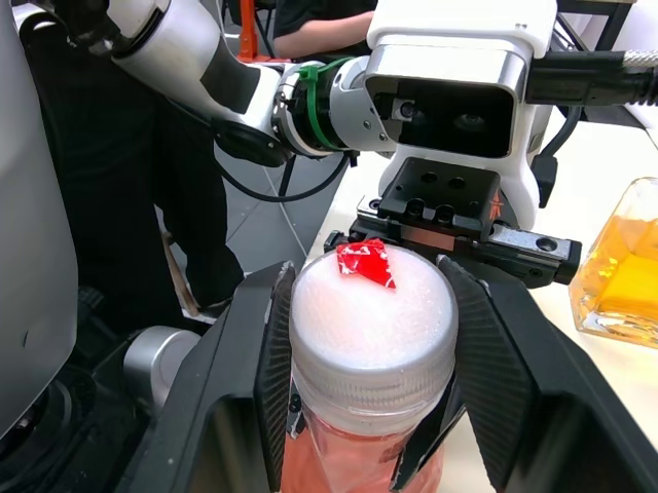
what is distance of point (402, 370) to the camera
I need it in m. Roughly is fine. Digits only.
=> 0.08
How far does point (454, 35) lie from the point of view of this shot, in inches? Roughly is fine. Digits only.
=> 4
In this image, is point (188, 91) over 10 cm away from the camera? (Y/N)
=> Y
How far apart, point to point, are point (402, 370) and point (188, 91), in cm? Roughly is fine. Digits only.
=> 26
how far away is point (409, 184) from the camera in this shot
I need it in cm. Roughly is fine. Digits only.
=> 14
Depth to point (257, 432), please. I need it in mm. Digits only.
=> 63
